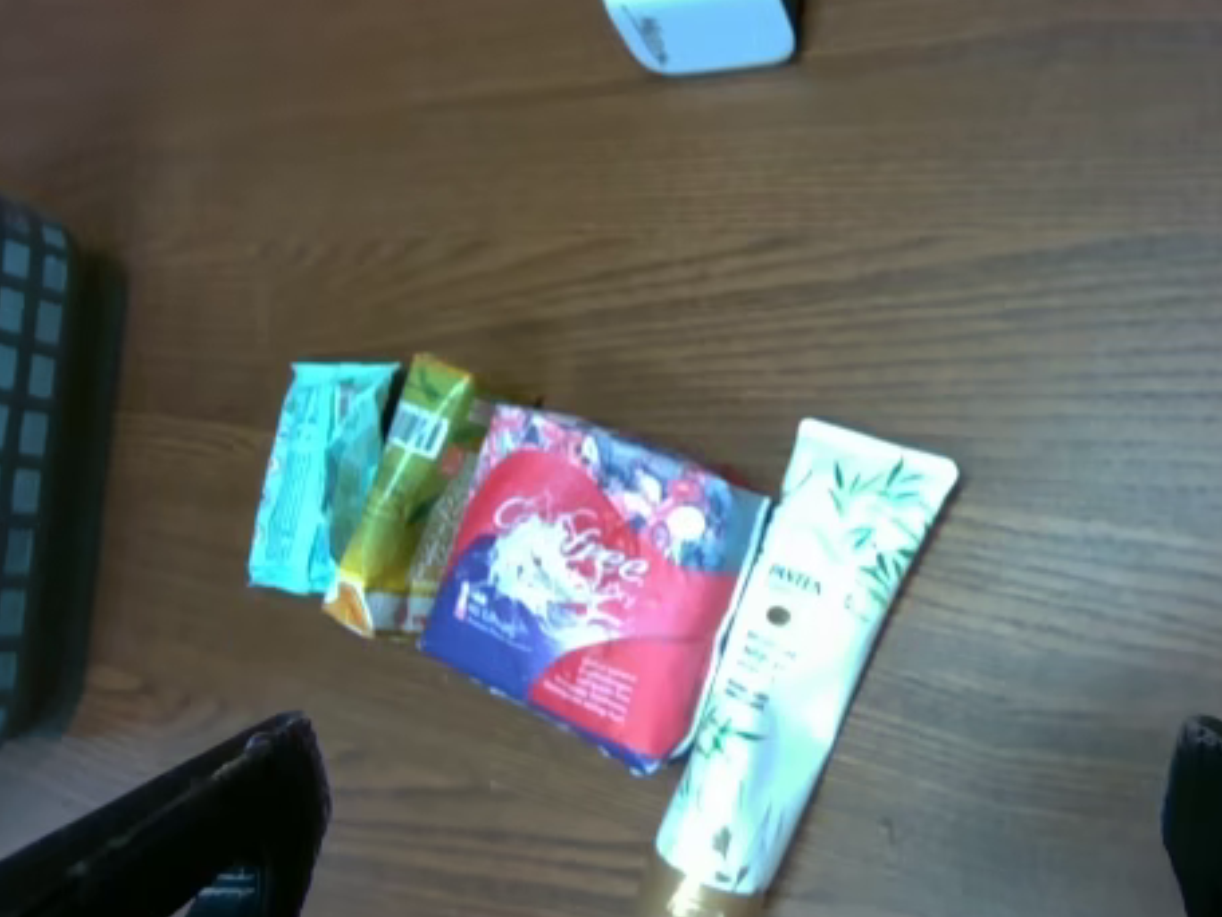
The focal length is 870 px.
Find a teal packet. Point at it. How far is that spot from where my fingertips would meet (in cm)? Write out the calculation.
Where the fingertips would meet: pixel (737, 763), depth ≈ 9.5 cm
Teal packet: pixel (328, 446), depth ≈ 46.6 cm
Ahead = object depth - fingertip depth = 46.6 - 9.5 = 37.1 cm
Right of the fingertips ≈ -22.1 cm
Down from the fingertips ≈ -3.4 cm
Straight-line distance = √(ahead² + right² + down²) = √(37.1² + (-22.1)² + (-3.4)²) = 43.3 cm
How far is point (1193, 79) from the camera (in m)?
0.357
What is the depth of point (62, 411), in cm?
55.9
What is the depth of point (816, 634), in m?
0.338
